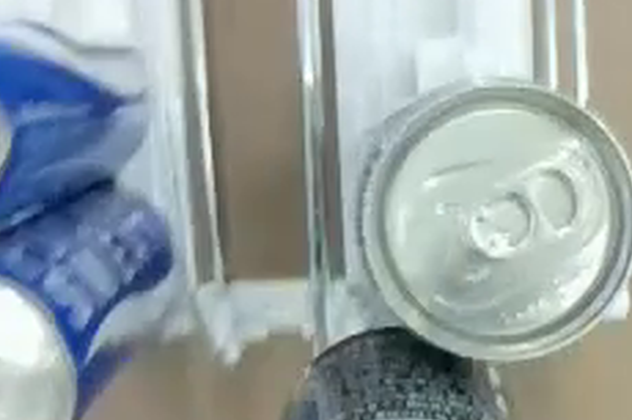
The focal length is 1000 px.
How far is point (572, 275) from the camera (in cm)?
22.9
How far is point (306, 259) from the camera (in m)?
0.338
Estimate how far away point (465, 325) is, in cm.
23.1
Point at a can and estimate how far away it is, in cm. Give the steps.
Position in the image: (501, 210)
Endpoints: (500, 83), (500, 358)
Size in pixels = 358 - 83 = 275 px
True size ~ 6.3 cm
Depth = focal length * true size / size in pixels = 1000 * 6.3 / 275 = 22.9 cm
